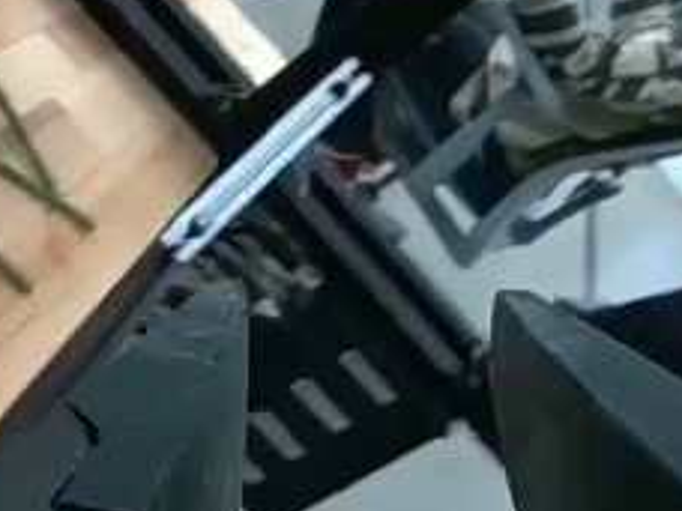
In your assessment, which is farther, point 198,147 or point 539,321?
point 198,147

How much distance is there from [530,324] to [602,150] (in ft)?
6.36

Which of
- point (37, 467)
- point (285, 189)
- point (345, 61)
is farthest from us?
point (285, 189)

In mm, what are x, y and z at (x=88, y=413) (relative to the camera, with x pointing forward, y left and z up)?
(74, 19, -12)

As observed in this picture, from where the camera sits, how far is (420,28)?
0.55m

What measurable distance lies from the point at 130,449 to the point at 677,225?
542.3cm

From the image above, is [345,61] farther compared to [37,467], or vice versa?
[345,61]

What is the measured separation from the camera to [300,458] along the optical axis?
2.303 ft

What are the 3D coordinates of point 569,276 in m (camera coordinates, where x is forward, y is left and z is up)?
(3.749, -0.863, -0.072)

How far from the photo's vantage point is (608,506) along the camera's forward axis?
0.08 meters

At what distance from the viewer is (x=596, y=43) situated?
5.931 ft

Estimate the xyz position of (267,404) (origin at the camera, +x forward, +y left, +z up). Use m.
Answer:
(0.688, 0.052, -0.103)

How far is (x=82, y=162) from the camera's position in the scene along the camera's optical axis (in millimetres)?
510

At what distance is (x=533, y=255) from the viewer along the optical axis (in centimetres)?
361.3

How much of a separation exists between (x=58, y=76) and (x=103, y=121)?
0.04 m

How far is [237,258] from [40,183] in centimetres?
20.4

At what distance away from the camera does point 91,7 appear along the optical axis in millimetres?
593

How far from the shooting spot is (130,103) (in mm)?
578

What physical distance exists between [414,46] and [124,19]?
0.607 feet

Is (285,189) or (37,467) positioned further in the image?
(285,189)

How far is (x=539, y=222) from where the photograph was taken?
7.562ft

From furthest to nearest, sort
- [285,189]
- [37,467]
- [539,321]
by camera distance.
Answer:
[285,189] > [539,321] > [37,467]

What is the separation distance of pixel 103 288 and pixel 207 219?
87 millimetres
